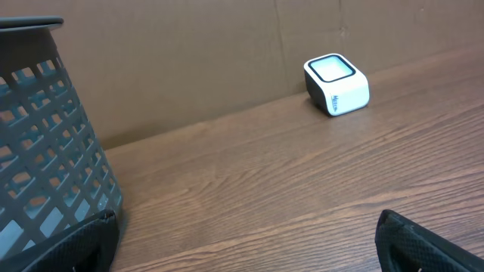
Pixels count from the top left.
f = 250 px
Query: Where along the depth axis is the grey basket at x=59, y=186, counting from the camera? Report lengths in inches.
Result: 9.4 inches
Query: How far do the fingertips need to slide left or right to match up with the grey basket at x=59, y=186? Report lengths in inches.
Result: 7.1 inches to the left
